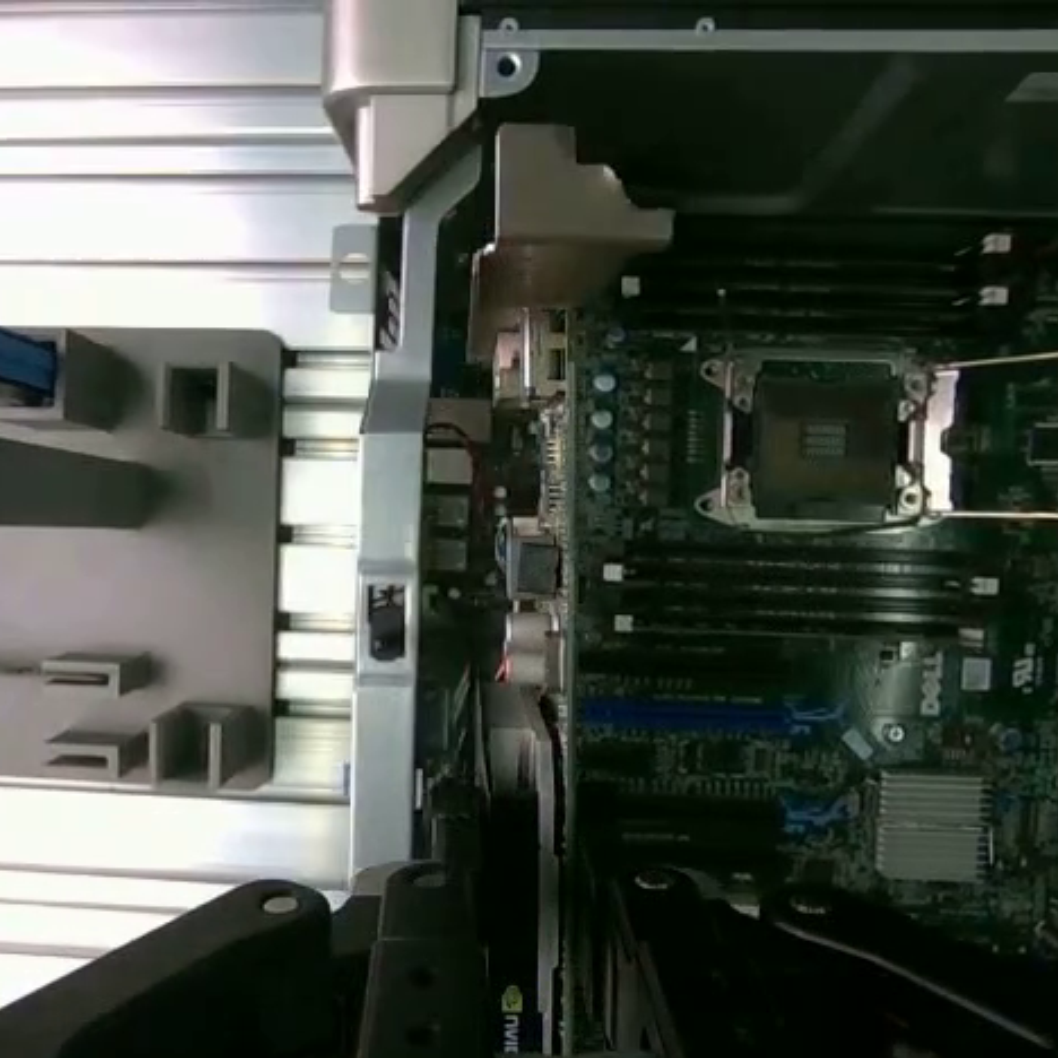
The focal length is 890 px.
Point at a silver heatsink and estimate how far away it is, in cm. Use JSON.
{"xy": [932, 826], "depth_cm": 36.3}
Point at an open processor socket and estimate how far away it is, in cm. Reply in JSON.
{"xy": [817, 430], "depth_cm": 36.7}
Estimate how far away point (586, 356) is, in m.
0.373
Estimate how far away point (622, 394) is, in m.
0.372
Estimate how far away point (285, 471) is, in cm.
40.4
